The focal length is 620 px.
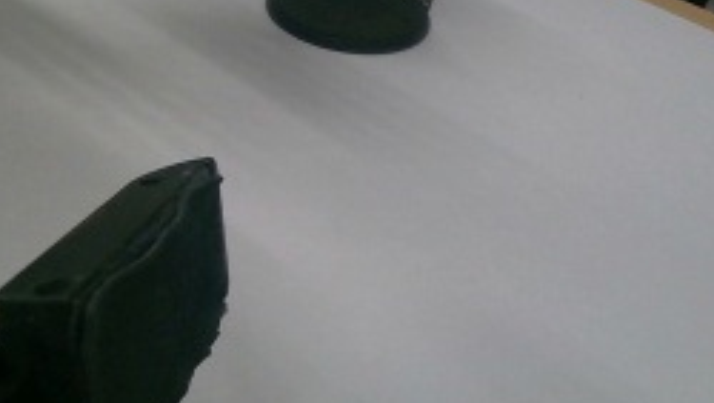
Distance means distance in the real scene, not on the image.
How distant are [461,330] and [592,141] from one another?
0.405 feet

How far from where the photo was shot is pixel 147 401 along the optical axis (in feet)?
0.241

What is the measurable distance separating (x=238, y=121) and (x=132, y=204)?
0.161m

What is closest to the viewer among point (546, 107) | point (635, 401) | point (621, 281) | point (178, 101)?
point (635, 401)

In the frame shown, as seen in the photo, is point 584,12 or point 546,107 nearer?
point 546,107

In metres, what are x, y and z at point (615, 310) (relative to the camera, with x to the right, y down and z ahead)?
(0.082, 0.035, 0.191)

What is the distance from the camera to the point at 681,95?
0.300 meters

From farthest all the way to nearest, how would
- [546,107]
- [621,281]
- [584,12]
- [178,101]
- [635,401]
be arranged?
[584,12], [546,107], [178,101], [621,281], [635,401]

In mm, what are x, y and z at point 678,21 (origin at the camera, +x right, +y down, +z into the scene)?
(210, -117, 375)

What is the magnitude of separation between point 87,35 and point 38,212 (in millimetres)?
104

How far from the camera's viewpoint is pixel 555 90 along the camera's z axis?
28.7 cm

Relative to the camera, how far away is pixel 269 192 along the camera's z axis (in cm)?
21.3

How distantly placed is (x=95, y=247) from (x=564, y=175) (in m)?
0.201

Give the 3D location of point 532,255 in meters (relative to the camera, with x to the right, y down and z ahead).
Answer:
(0.059, 0.018, 0.205)

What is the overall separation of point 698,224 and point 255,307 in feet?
0.546

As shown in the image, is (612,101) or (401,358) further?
(612,101)

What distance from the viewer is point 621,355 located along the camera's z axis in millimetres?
179

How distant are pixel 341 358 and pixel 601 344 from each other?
0.077 m

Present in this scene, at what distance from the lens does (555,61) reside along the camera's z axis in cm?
30.8

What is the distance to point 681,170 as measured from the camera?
25.1 centimetres

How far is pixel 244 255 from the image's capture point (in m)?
0.192

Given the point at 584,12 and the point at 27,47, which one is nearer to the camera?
the point at 27,47

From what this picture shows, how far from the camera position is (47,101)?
0.233 meters
